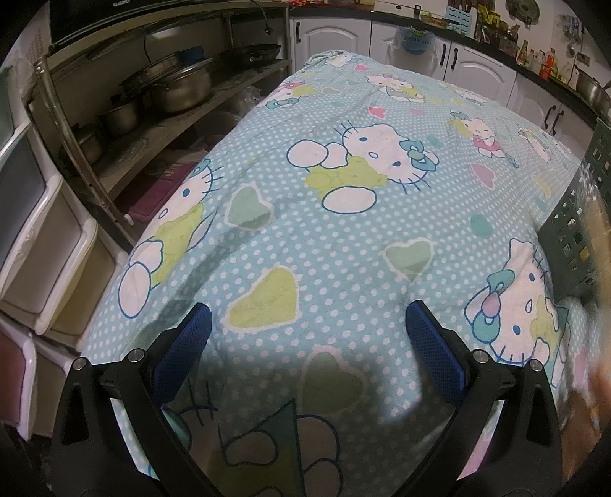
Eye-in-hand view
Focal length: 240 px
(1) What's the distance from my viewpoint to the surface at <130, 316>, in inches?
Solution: Its depth is about 3.9 in.
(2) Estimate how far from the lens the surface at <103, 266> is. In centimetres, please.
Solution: Somewhere near 47.2 cm.
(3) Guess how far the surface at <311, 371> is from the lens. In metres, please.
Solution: 0.089 m.
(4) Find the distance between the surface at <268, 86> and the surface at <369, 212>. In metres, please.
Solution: It comes to 1.271 m.
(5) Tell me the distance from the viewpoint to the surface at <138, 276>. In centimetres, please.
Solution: Roughly 11.4 cm.
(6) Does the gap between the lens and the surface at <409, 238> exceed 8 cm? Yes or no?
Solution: yes
